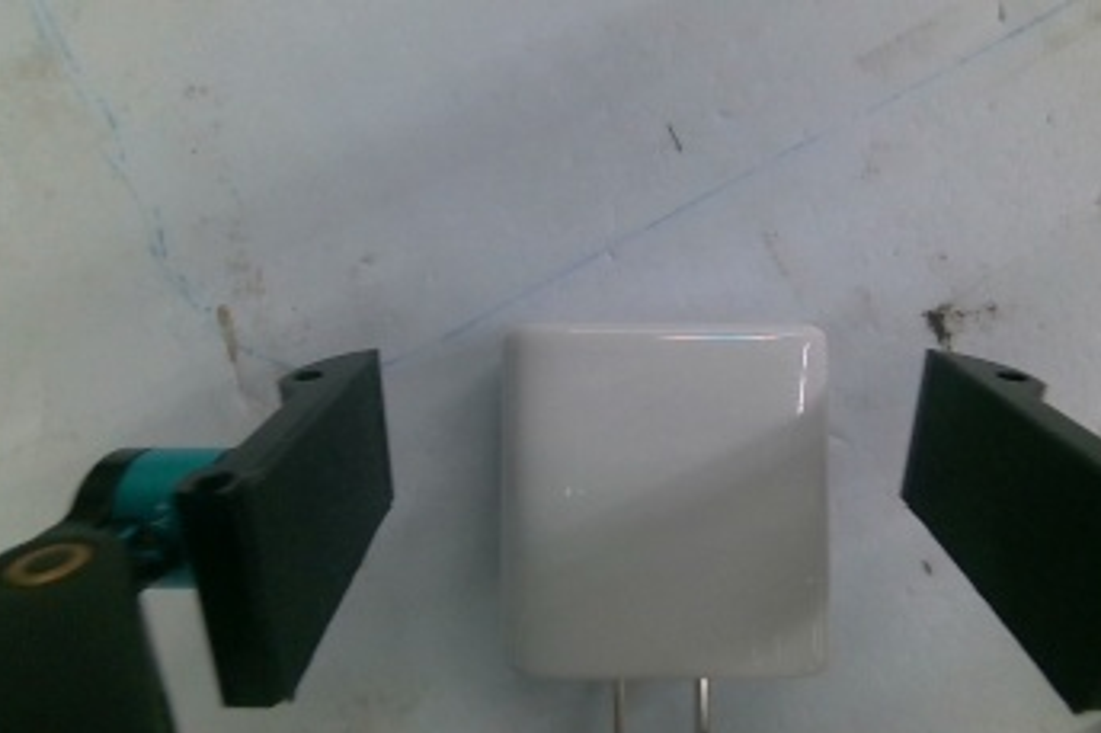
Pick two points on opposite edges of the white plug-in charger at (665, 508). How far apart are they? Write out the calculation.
True size ≈ 5.0 cm
Edge pixels: (665, 328), (665, 676)
Size in the image = 676 - 328 = 348 px
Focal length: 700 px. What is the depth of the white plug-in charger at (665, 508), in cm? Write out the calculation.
Depth = focal length × true size / size in the image = 700 × 5.0 / 348 = 10.1 cm
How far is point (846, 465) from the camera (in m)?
0.122
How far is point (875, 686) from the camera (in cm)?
12.0
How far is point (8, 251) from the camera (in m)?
0.123
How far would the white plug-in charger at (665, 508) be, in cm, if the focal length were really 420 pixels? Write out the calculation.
Depth = focal length × true size / size in the image = 420 × 5.0 / 348 = 6.0 cm
